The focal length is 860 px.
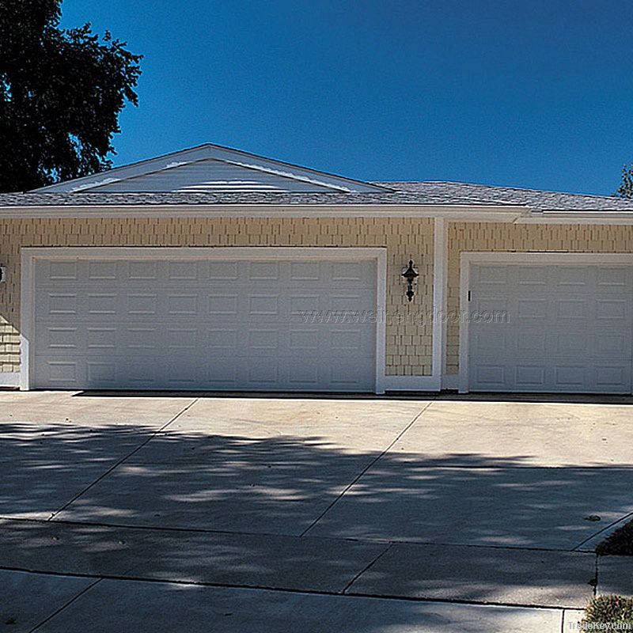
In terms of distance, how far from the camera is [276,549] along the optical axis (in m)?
5.06

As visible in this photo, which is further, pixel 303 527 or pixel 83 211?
pixel 83 211

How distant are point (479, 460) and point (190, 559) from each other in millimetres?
3544

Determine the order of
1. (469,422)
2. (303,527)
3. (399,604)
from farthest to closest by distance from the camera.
(469,422), (303,527), (399,604)

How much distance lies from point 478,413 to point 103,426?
4.47 metres

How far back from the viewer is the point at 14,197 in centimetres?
1302

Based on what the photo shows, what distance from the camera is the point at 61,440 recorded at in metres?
8.68

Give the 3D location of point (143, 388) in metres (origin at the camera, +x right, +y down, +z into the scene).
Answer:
(-2.53, 1.06, 12.62)

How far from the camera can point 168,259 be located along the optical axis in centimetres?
1263

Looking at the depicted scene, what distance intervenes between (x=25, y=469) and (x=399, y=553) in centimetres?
376

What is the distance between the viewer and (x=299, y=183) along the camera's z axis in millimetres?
13141

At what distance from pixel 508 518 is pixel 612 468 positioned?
2.05 metres

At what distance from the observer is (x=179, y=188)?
43.5 feet

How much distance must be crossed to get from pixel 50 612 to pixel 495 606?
212 cm

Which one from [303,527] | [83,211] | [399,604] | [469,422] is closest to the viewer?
[399,604]

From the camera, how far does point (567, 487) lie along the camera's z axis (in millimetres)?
6531

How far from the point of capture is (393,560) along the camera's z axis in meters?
4.80

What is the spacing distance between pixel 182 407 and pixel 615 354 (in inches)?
253

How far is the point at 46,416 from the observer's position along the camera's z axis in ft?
33.7

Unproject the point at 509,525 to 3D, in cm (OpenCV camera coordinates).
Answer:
(122, 133, 547)

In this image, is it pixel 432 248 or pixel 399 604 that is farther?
pixel 432 248

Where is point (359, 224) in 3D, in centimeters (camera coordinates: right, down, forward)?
(62, -132, 1238)
